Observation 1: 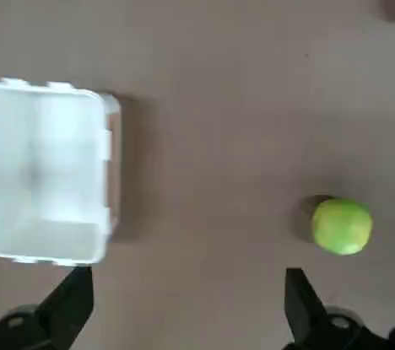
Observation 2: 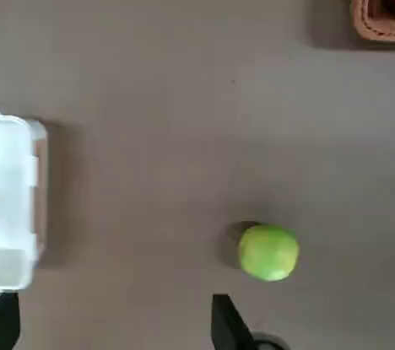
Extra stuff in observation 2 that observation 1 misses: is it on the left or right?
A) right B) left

A)

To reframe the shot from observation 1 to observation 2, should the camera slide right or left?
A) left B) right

B)

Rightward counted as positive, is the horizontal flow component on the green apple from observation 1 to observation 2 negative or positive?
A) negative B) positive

A)

